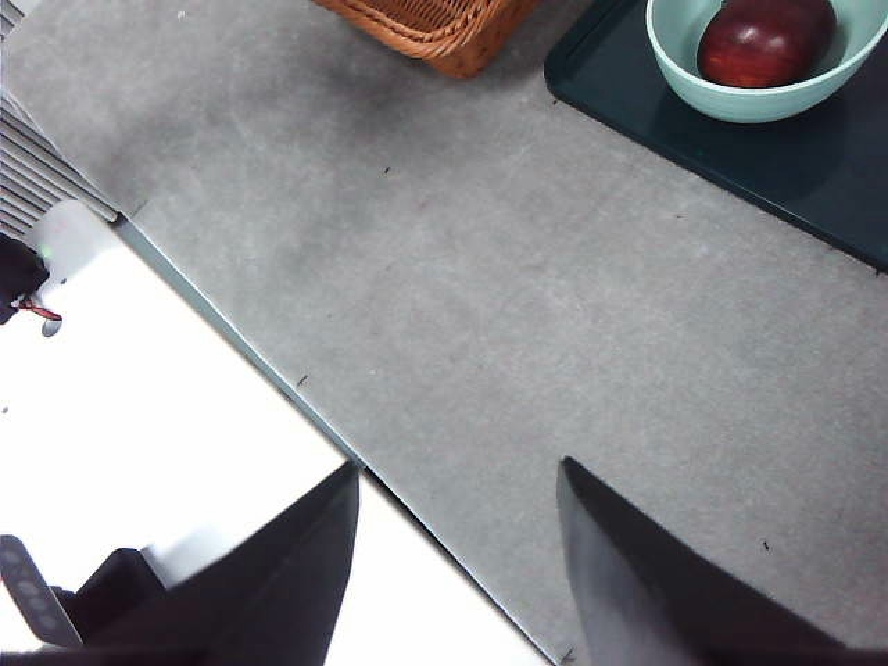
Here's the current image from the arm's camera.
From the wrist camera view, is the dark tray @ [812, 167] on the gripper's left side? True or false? false
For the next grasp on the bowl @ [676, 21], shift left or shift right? right
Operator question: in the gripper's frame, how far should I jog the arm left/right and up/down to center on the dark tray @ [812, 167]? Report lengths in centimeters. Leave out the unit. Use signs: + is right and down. 19.6, -3.1
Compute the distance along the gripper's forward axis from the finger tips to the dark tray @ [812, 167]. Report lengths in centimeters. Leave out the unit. 25.0
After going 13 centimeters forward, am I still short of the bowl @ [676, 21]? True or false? true
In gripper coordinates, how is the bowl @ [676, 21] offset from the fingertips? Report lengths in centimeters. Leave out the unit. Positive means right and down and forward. 12.9, -10.8, 30.5
